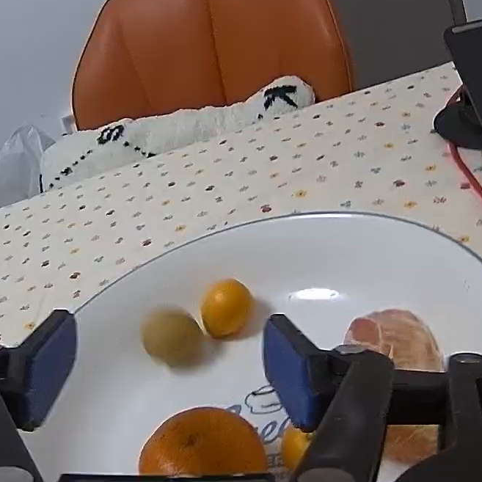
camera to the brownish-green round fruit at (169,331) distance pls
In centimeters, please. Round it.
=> 24
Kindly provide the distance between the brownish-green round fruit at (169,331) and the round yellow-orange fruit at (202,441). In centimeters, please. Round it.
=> 8
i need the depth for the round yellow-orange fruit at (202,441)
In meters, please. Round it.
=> 0.16
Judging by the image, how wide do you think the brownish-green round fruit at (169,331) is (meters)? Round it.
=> 0.03
